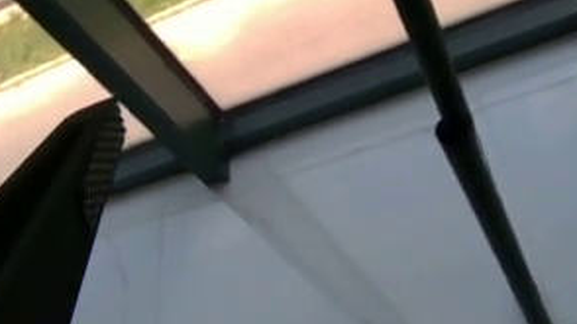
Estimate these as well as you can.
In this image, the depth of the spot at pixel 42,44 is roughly 118.0 centimeters.
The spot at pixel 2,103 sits 127.6 centimeters from the camera.
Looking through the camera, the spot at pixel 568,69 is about 112.3 centimeters away.
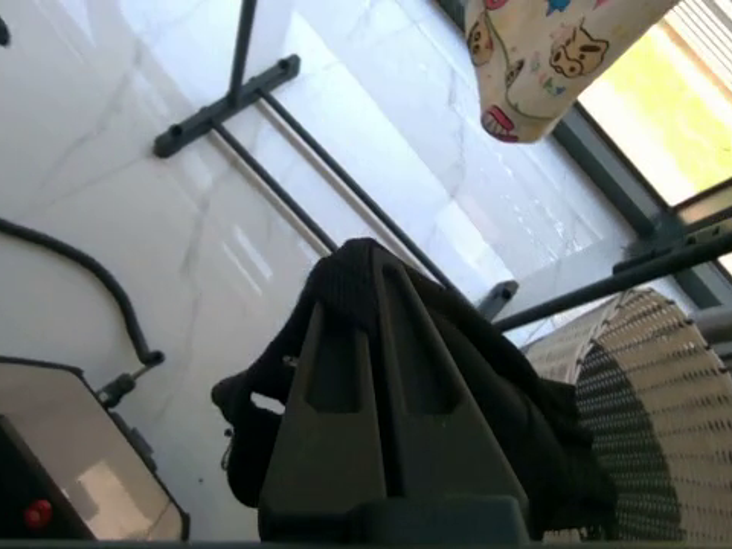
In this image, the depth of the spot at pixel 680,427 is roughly 74.2 centimeters.
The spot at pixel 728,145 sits 111.9 centimeters from the camera.
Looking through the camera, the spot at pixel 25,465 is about 54.9 centimeters away.
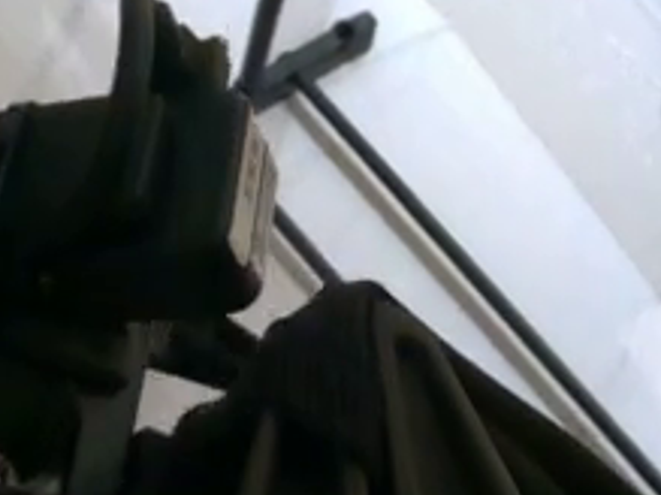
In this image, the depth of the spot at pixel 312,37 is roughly 113.7 centimeters.
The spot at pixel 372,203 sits 107.1 centimeters from the camera.
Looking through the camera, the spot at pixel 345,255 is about 103.8 centimeters away.
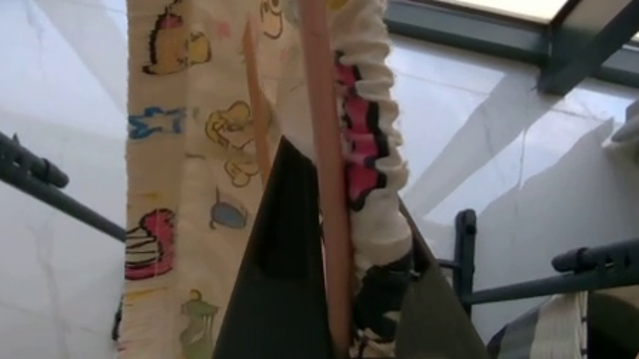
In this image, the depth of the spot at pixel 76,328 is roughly 92.3 centimeters.
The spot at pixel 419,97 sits 106.0 centimeters from the camera.
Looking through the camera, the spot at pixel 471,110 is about 106.1 centimeters away.
